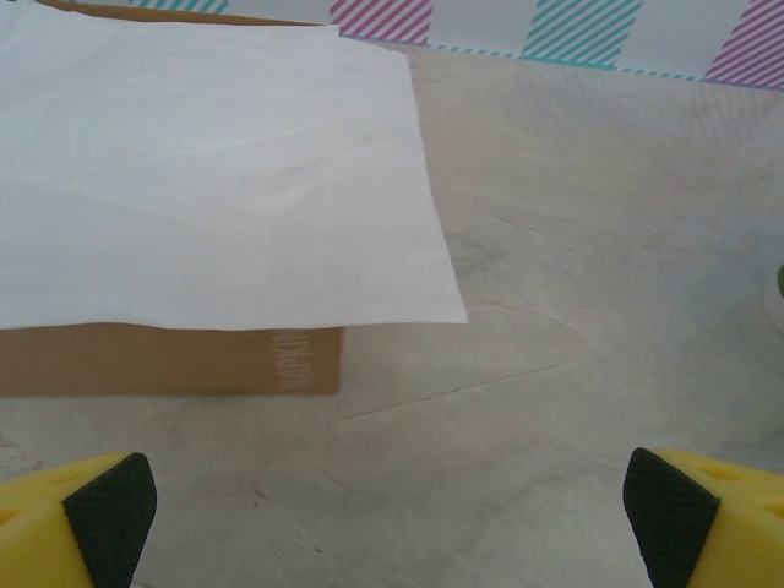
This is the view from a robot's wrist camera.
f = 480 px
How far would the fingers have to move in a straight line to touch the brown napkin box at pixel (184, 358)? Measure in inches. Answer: 3.9
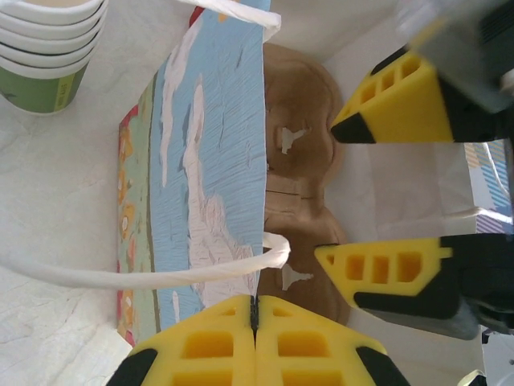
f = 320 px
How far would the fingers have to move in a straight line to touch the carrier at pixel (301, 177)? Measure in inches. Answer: 5.5
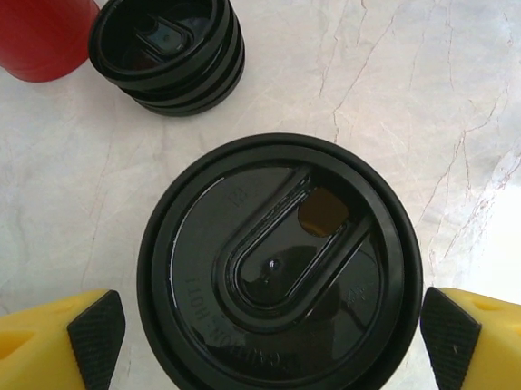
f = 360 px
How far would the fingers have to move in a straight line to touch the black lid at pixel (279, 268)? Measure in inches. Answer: 0.9
